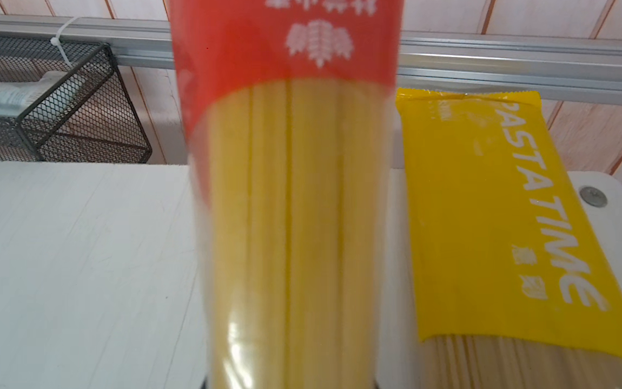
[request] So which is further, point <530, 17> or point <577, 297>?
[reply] point <530, 17>
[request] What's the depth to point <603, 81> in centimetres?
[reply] 25.9
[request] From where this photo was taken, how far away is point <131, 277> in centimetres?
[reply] 19.8
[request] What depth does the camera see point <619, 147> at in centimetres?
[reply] 34.0
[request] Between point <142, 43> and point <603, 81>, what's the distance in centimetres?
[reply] 35.7
